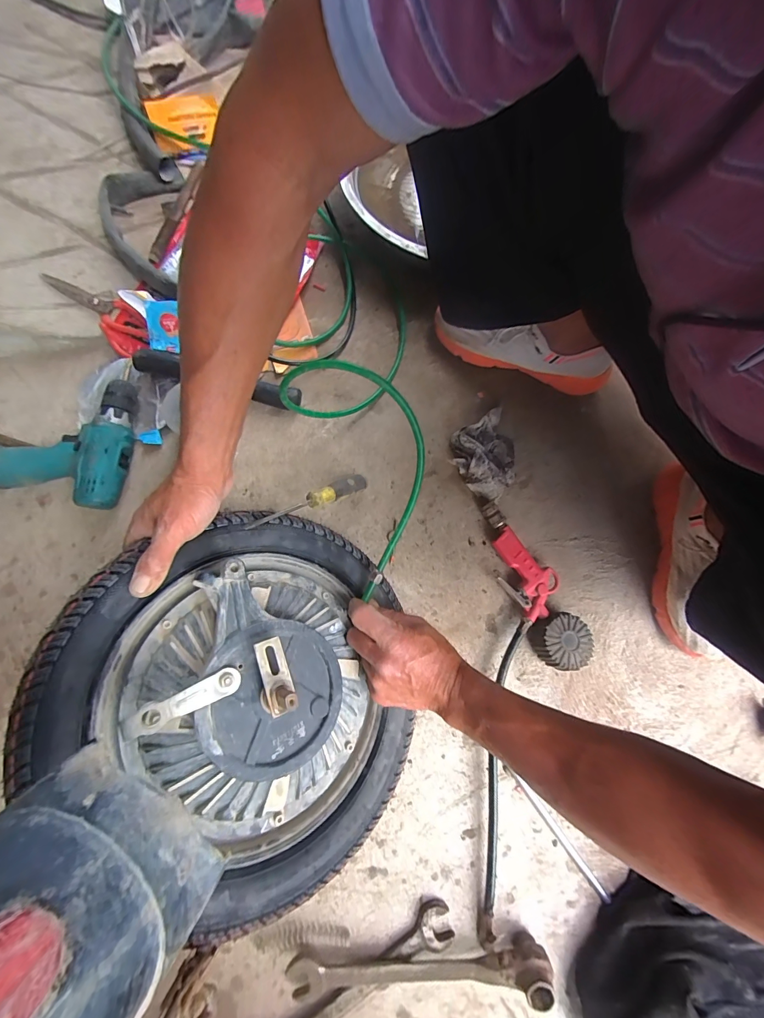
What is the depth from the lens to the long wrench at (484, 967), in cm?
39.6
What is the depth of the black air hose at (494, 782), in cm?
45.5
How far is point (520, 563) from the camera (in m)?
0.51
